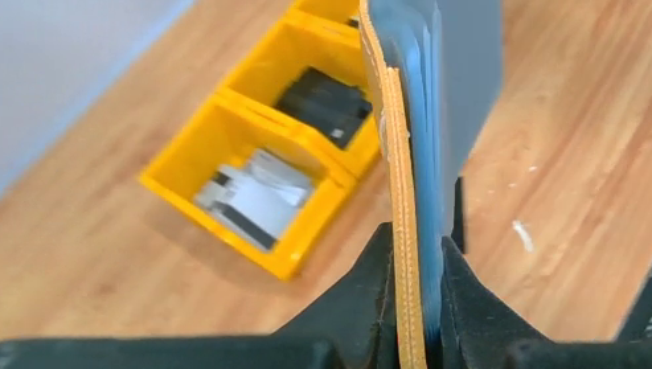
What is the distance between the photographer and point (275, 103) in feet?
2.21

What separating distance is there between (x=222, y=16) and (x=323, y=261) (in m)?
0.42

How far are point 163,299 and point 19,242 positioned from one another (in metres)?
0.23

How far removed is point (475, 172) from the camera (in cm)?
55.2

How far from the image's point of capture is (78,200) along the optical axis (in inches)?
28.76

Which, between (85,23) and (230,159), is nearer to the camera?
(230,159)

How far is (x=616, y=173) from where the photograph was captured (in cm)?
49.5

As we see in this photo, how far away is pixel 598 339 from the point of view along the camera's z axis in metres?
0.43

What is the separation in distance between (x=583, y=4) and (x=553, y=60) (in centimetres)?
8.8

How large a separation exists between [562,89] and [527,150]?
82 millimetres

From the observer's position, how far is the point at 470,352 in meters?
0.07

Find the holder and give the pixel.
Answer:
(437, 50)

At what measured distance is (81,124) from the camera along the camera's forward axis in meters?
0.80

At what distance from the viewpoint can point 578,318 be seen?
0.45m

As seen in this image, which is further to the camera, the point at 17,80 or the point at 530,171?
the point at 17,80

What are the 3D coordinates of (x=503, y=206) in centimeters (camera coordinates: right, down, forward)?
(16.8, 2.1, 52.3)

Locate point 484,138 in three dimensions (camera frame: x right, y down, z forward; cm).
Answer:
(16.3, -4.7, 56.7)

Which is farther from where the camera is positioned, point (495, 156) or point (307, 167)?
point (307, 167)
